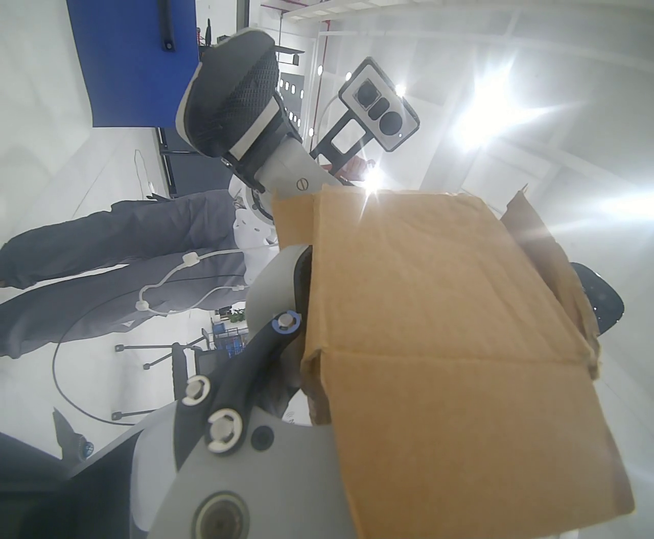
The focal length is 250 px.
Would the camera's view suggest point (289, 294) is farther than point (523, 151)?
No

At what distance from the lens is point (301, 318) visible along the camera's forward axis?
3.26 inches

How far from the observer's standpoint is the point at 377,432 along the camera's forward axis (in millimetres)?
51

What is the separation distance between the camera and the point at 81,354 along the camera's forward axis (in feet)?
4.16

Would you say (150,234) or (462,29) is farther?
(462,29)

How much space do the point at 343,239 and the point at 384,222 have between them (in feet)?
0.07

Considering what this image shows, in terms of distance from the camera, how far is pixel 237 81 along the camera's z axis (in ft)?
0.33

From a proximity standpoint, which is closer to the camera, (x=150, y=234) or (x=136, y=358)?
(x=150, y=234)

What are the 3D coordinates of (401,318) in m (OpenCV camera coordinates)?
(0.024, 0.014, 0.071)

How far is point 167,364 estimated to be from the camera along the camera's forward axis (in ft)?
8.11

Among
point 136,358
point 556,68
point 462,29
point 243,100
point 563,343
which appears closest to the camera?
point 563,343

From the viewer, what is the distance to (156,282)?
2.289ft

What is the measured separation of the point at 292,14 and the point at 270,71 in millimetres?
8251

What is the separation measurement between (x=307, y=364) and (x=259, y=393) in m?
0.02

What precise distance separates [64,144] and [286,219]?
37.5 cm

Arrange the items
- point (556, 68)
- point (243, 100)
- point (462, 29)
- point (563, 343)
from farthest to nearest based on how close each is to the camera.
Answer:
point (462, 29), point (556, 68), point (243, 100), point (563, 343)

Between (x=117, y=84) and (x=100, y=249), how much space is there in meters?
0.55

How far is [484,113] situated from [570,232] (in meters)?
2.54

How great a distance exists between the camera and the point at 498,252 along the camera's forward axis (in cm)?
9.1

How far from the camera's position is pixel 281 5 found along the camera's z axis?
548.5cm

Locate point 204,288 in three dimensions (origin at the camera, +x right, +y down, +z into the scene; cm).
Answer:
(-34.3, 5.8, 73.4)

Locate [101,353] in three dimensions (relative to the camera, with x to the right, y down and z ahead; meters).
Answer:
(-1.362, 0.533, 1.466)

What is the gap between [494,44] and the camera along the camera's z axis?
3790mm
